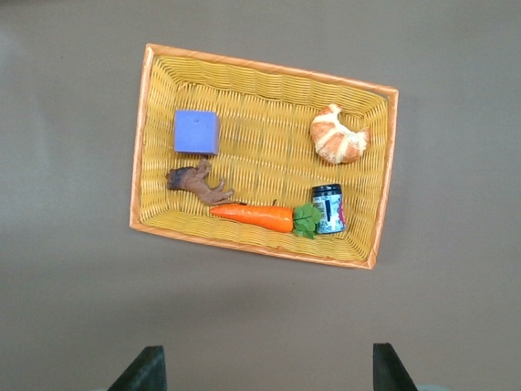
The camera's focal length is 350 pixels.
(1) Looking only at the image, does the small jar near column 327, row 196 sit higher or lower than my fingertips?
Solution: In the image, the small jar near column 327, row 196 appears higher than the fingertips.
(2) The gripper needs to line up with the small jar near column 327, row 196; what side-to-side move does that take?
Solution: Looks like 6.8cm to the right.
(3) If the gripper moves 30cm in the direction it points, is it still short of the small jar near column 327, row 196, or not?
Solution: Yes.
